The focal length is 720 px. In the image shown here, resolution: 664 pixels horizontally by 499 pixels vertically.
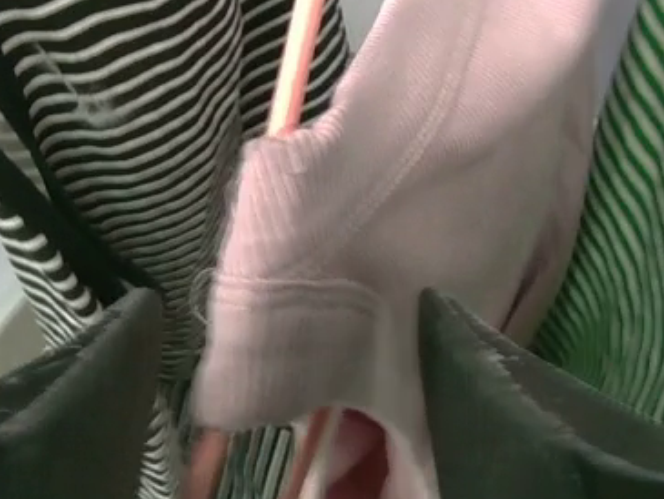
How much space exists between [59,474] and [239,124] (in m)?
0.23

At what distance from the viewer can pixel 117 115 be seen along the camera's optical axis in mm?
227

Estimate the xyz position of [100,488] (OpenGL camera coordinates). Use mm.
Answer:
(-33, -34, -102)

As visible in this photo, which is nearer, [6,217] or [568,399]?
[568,399]

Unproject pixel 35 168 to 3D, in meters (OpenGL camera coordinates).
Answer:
(-0.094, 0.026, -0.221)

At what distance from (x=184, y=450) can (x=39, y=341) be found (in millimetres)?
295

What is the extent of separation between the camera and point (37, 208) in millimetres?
224

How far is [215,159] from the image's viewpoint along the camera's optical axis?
288mm

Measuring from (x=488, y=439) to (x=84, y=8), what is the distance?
0.535 ft

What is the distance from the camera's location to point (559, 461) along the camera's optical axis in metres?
0.07

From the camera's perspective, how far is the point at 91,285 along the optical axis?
251mm

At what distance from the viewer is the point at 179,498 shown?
351 millimetres

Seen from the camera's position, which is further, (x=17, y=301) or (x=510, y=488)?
(x=17, y=301)

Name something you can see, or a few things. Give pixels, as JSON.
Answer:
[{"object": "thin salmon hanger", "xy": [313, 4]}]

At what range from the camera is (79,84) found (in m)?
0.21

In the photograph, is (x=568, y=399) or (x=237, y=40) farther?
(x=237, y=40)

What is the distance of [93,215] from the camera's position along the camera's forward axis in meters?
0.25
